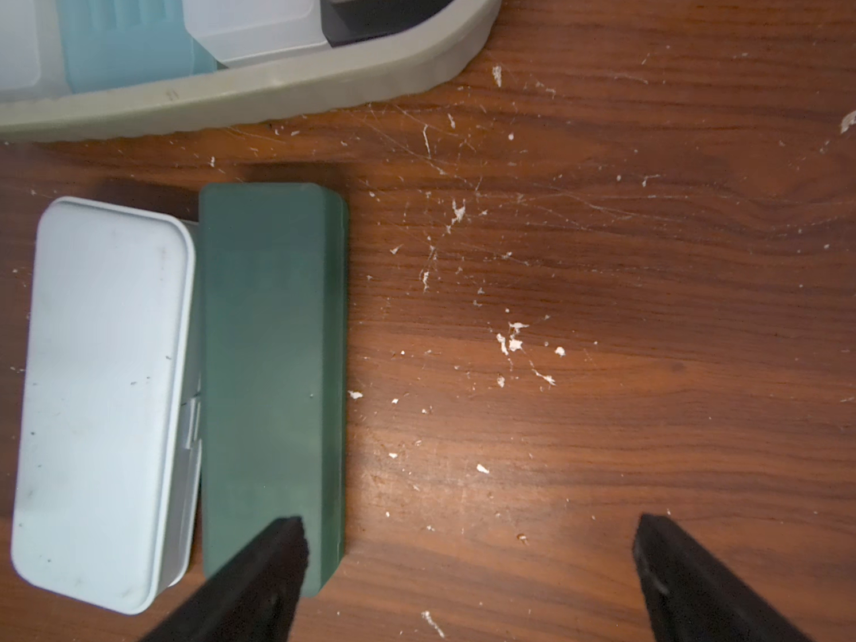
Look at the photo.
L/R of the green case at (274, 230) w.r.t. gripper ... Left
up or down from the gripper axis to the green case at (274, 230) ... Up
